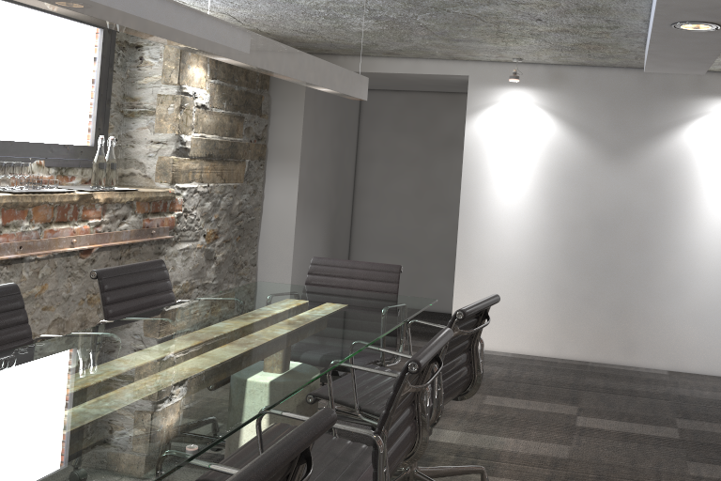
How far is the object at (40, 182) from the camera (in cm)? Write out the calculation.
Endpoints: (16, 187), (58, 187)
True span ≈ 21.3 cm
Span in pixels = 58 - 16 = 42 px
Focal length ≈ 830 px
Depth = focal length * true span / span in pixels = 830 * 21.3 / 42 = 420.9 cm
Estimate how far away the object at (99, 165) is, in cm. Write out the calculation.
Endpoints: (101, 135), (97, 189)
True span ≈ 30.0 cm
Span in pixels = sqrt((101 - 97)^2 + (189 - 135)^2) = 54 px
Depth = focal length * true span / span in pixels = 830 * 30.0 / 54 = 461.1 cm
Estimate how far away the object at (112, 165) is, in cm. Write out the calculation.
Endpoints: (111, 136), (111, 189)
True span ≈ 30.0 cm
Span in pixels = 189 - 136 = 53 px
Depth = focal length * true span / span in pixels = 830 * 30.0 / 53 = 469.8 cm
